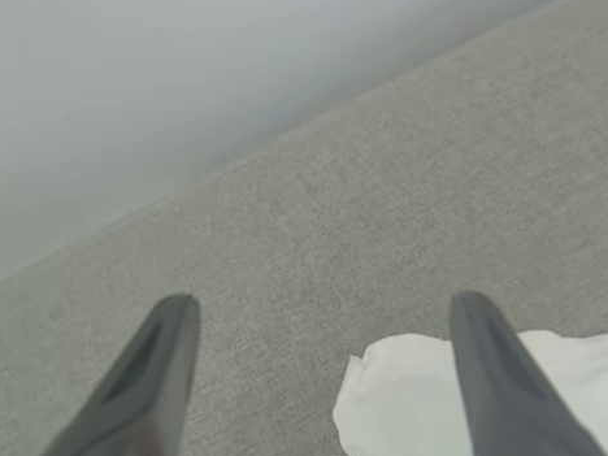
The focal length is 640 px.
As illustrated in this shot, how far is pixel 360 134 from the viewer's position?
33.3cm

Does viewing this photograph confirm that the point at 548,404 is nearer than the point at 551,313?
Yes

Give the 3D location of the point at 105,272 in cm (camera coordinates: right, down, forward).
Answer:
(-9.6, 2.2, 31.7)

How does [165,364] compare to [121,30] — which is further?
[121,30]

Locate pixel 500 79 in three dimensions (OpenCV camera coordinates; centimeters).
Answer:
(10.5, -7.9, 33.4)

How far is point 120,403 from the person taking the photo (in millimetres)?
82

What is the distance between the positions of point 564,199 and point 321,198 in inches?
4.51

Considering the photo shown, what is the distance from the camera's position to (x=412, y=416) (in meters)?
0.243

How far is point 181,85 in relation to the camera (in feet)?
1.393

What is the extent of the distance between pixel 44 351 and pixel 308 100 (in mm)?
270

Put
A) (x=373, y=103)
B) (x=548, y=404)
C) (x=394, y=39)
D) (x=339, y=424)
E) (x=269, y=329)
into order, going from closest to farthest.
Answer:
(x=548, y=404)
(x=339, y=424)
(x=269, y=329)
(x=373, y=103)
(x=394, y=39)

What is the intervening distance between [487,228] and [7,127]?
0.951ft

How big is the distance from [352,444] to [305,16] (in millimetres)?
290

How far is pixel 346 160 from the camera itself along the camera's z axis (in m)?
0.325

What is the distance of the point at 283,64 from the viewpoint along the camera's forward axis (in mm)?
448

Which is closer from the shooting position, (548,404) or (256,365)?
(548,404)

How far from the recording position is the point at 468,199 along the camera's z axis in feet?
0.966

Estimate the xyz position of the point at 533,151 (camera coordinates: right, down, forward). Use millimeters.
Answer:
(111, -38, 302)

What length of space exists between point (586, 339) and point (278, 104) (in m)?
0.296

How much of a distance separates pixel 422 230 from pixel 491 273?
38mm

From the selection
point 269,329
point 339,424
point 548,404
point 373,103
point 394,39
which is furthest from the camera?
point 394,39

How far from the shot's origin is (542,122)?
1.021 feet

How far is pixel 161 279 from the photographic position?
0.307 m
